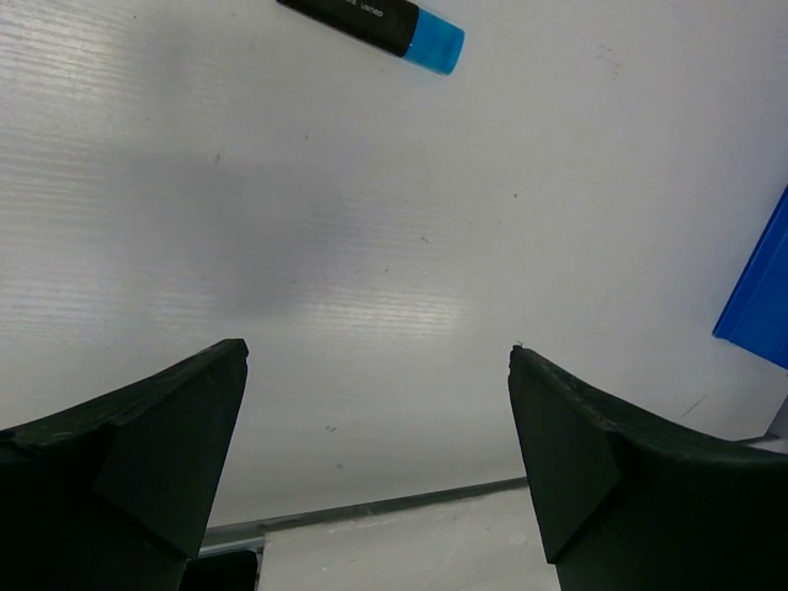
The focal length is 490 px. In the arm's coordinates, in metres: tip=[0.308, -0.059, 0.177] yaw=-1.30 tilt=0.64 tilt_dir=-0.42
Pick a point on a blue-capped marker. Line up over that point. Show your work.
Blue-capped marker: at (392, 25)
Going straight down, the gripper lands at: (266, 228)
Offset right in the picture ≈ 0.073 m
Offset up in the picture ≈ 0.109 m
Picture right, in the arm's axes = (cos(yaw), sin(yaw)) = (cos(-1.30), sin(-1.30)) = (0.267, -0.964)
Picture up, in the arm's axes = (-sin(yaw), cos(yaw)) = (0.964, 0.267)
Move = offset right × picture right + offset up × picture up = 0.073 × (0.267, -0.964) + 0.109 × (0.964, 0.267) = (0.125, -0.041) m
New position = tip + move = (0.308, -0.059) + (0.125, -0.041) = (0.433, -0.100) m
Distance to move = √(0.125² + (-0.041)²) = 0.132 m
Lined up to begin with (within 0.02 m)? 0.132 ≥ 0.02, so no
